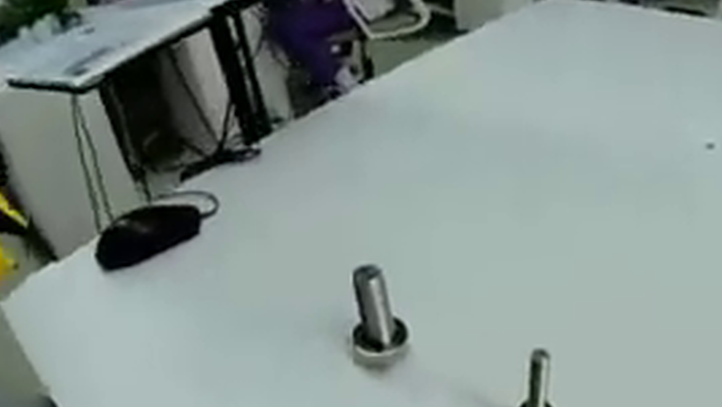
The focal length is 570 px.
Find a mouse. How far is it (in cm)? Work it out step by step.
Location: (154, 227)
Edge pixels: (95, 256), (197, 208)
Span in the image = √((197 − 95)² + (256 − 208)²) = 113 px
Actual span ≈ 11.4 cm
Depth = focal length × actual span ÷ span in the image = 570 × 11.4 ÷ 113 = 57.5 cm
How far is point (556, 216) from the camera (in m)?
0.443
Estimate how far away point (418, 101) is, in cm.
71.3
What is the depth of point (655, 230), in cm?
39.3
